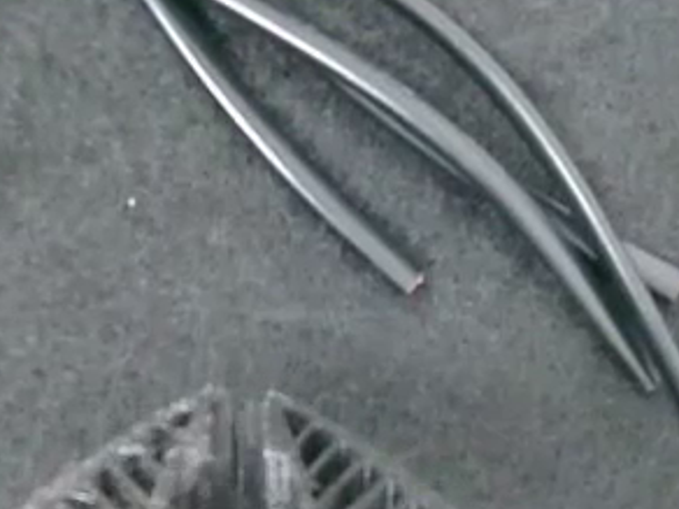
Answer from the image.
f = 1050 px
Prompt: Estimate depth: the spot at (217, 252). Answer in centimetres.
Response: 13.4 centimetres

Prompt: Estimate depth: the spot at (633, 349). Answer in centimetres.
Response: 13.9 centimetres

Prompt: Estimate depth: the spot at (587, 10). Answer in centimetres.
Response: 14.4 centimetres

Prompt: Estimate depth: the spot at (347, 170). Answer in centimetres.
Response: 13.8 centimetres

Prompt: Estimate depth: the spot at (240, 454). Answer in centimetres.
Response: 13.1 centimetres

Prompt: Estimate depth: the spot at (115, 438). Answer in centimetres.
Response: 13.0 centimetres

